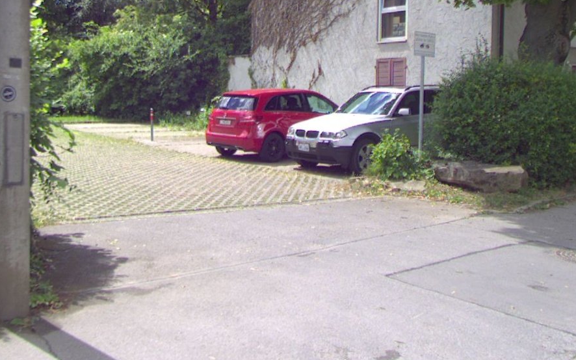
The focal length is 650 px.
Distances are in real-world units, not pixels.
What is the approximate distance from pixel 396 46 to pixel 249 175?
982 centimetres

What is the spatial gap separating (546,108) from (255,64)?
15.4m

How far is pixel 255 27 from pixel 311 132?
43.2 ft

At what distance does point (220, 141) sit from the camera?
14.3m

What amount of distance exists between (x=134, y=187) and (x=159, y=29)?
20140mm

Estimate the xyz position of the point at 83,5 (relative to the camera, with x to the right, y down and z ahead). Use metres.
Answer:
(-11.60, -9.53, 34.97)

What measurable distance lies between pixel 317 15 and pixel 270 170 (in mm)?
11289

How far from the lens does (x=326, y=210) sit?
27.8 ft

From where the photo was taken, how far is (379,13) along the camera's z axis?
65.2 feet

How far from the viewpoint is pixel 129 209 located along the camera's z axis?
7.78 m

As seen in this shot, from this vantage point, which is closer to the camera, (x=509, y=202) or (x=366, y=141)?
(x=509, y=202)

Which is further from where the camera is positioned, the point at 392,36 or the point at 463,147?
the point at 392,36

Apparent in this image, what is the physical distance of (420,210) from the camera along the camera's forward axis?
29.1 ft

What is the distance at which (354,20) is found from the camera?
20649 millimetres

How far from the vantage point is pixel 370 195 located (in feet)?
32.7

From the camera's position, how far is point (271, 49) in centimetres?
2391

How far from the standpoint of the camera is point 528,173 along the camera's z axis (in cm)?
1034

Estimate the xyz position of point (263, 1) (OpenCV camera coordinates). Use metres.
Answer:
(-0.90, -6.47, 24.03)

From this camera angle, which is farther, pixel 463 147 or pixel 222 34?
pixel 222 34

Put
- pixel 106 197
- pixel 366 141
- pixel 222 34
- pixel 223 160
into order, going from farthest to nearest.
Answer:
pixel 222 34 → pixel 223 160 → pixel 366 141 → pixel 106 197

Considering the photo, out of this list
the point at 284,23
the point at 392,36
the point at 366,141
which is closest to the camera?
the point at 366,141

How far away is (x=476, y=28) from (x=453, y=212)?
32.7 feet

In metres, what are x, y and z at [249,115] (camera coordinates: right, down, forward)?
(-0.84, -1.31, 13.72)
